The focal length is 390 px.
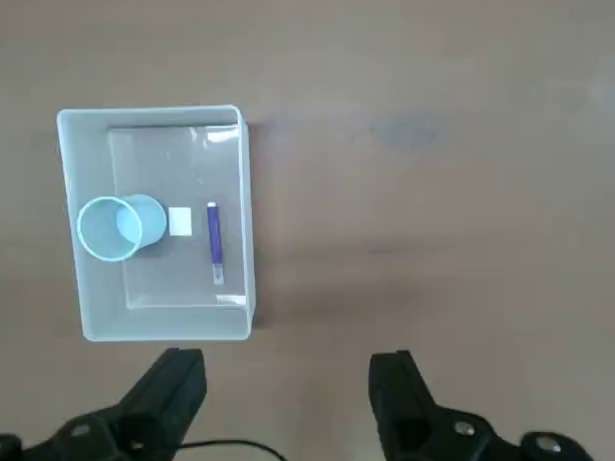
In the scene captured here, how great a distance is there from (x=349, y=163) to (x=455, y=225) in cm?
19.8

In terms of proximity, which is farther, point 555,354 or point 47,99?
point 555,354

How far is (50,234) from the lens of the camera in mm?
638

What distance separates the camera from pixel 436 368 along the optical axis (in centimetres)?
65.6

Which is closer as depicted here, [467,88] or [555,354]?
[467,88]

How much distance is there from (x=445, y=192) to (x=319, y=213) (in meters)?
0.203

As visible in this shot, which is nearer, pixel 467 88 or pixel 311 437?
pixel 467 88

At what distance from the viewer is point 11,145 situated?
61.7 cm

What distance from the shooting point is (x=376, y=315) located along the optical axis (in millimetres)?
644

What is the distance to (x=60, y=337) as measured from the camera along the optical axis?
0.666m

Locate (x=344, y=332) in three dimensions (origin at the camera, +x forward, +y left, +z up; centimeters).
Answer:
(65.0, -6.3, -17.2)

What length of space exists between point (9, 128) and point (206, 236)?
0.346 meters

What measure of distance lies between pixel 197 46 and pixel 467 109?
0.420 m

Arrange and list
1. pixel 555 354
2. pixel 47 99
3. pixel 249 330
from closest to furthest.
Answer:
pixel 249 330, pixel 47 99, pixel 555 354

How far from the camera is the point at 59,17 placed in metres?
0.586

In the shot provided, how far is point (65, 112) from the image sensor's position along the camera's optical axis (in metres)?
0.507

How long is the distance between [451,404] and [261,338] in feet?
1.158

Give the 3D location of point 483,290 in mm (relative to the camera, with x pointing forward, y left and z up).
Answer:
(632, -290, -99)

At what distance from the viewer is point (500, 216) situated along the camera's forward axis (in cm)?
61.3

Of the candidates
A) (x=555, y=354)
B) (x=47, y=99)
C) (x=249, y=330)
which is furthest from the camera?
(x=555, y=354)

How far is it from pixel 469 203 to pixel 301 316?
1.073 feet

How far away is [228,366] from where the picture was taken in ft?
2.183

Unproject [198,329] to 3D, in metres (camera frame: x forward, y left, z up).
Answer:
(0.589, 0.166, -0.150)
